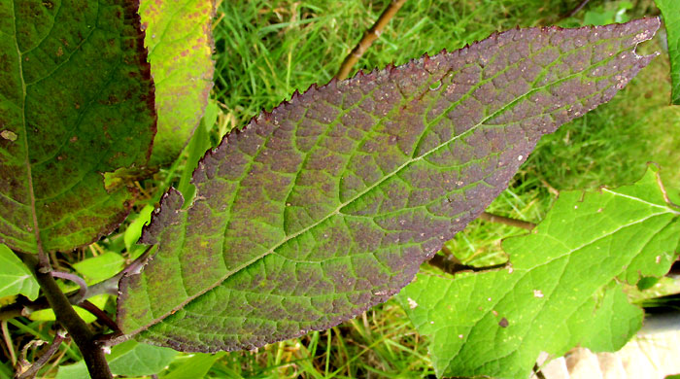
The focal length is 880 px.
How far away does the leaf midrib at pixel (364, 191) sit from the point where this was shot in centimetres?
22.9
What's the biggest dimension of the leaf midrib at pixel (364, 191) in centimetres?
15.8
